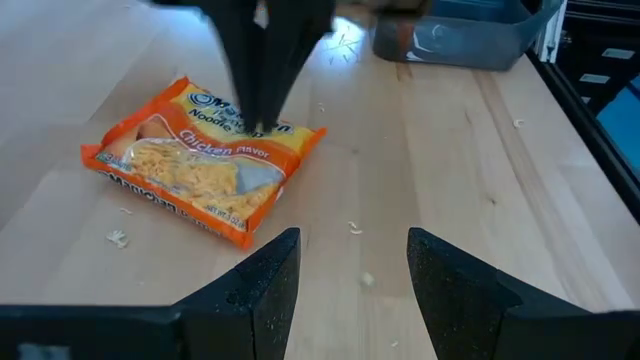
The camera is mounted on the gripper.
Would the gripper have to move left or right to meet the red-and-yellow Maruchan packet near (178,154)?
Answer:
left
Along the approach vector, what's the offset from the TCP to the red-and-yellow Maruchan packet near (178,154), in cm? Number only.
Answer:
12.8
